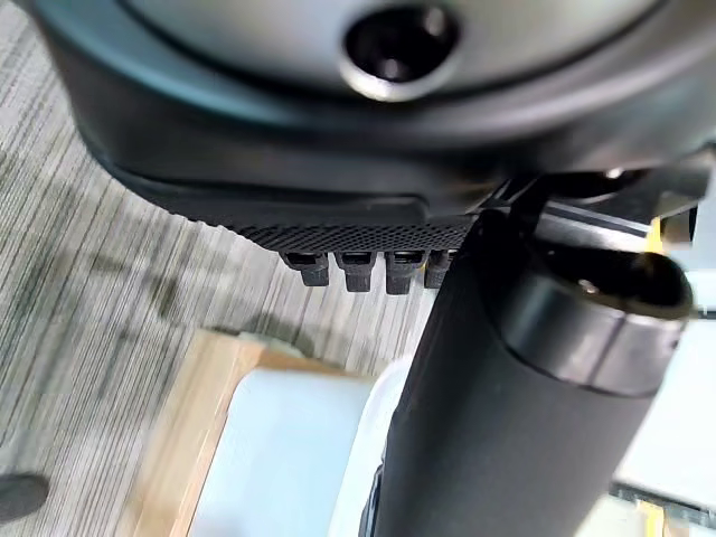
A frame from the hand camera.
Q: Looking at this photo, what's the depth of the surface at (213,490)?
A: 46.2 centimetres.
Q: From this vantage point, how far off is the surface at (605,465)?
A: 6.7 centimetres.
Q: Compared with the surface at (273,195), is the surface at (8,145) farther from the camera? Reply YES or NO.
A: YES.
